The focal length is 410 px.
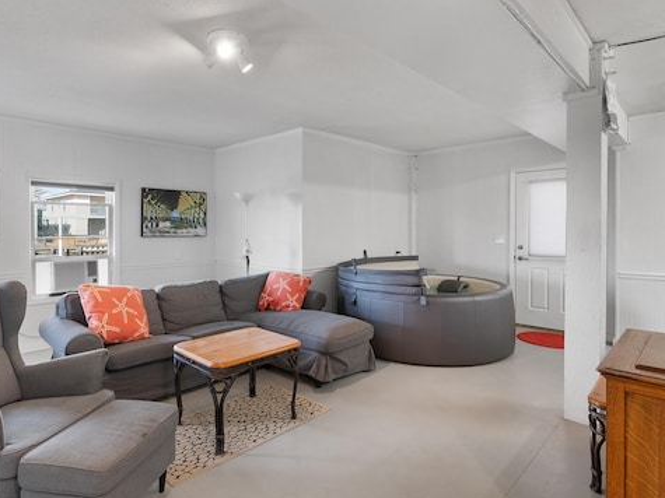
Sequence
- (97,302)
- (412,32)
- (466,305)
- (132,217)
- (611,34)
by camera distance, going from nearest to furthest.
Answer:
(412,32) < (611,34) < (97,302) < (466,305) < (132,217)

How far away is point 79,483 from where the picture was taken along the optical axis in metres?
1.53

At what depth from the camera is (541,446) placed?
2.60 metres

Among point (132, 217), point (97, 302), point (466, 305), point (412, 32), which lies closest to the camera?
point (412, 32)

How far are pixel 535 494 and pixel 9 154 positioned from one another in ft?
18.0

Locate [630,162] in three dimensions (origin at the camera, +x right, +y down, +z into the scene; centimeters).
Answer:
(313, -92, 451)

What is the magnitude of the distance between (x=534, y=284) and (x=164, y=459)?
16.3 ft

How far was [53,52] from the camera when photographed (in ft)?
8.67

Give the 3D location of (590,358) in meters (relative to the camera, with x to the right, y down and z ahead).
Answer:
(1.71, 0.73, 2.85)

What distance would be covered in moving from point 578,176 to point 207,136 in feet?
13.6

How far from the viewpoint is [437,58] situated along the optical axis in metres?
2.26

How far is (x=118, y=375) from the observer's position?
292cm

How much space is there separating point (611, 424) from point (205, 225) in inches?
217

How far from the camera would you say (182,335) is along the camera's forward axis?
137 inches

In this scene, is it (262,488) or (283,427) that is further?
(283,427)

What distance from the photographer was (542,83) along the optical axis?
2.70m

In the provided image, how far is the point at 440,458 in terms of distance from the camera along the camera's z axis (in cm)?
245

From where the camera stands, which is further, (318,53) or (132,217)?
(132,217)

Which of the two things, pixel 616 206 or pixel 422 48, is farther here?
pixel 616 206

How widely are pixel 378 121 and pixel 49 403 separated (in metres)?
3.93

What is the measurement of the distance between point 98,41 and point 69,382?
2.10 m

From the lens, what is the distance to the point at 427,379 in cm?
374

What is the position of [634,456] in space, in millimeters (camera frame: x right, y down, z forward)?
(936, 646, 1348)
